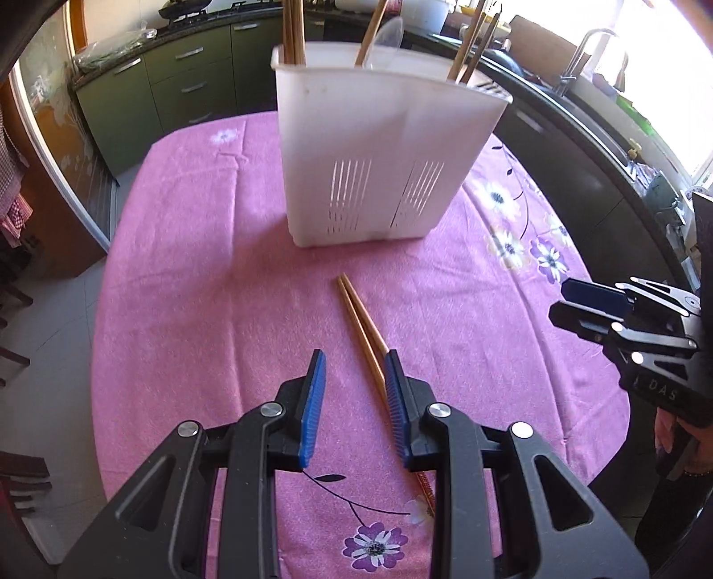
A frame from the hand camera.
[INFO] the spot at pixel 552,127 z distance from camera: 18 inches
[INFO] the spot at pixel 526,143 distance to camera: 22 inches
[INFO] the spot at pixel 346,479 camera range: 6 inches
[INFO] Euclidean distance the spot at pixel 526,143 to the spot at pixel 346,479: 32 inches
